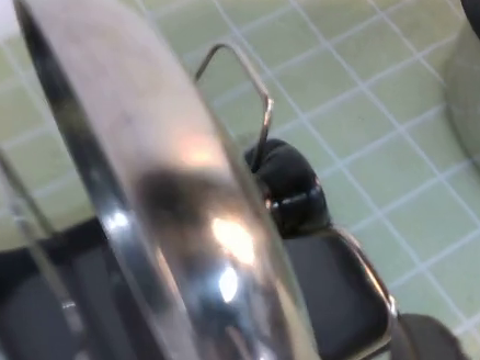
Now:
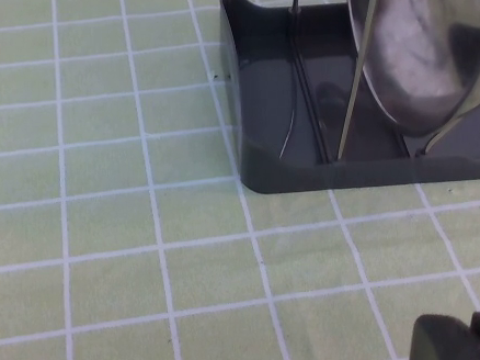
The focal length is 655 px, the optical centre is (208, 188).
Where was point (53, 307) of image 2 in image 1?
out of view
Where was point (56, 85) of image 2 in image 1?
out of view
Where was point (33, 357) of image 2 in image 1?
out of view
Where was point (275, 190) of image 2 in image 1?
out of view
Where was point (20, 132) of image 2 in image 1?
out of view
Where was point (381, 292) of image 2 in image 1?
out of view
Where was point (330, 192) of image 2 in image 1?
out of view
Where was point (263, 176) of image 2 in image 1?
out of view
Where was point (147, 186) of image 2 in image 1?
out of view
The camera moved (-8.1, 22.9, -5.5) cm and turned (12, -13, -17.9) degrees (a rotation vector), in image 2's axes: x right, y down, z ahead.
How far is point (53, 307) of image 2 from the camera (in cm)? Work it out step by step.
Same point in image 1: out of view, so can't triangulate
Estimated depth ≈ 33.7 cm
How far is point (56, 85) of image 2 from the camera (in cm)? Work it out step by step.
Same point in image 1: out of view, so can't triangulate
Estimated depth ≈ 45.5 cm
